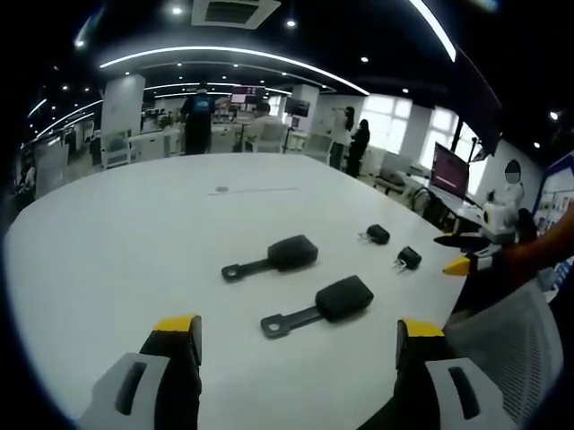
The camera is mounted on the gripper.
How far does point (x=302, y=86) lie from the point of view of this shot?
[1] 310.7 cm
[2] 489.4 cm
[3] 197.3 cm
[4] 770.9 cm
[2] 489.4 cm
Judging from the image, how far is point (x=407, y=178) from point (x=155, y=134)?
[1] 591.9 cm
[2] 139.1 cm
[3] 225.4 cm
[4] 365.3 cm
[4] 365.3 cm
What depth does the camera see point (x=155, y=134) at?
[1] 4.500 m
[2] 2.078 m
[2] 2.078 m
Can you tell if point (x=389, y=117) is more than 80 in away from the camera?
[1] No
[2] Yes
[2] Yes
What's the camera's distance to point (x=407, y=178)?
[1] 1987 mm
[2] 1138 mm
[1] 1987 mm
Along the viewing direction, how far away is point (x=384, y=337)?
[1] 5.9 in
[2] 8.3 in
[2] 8.3 in
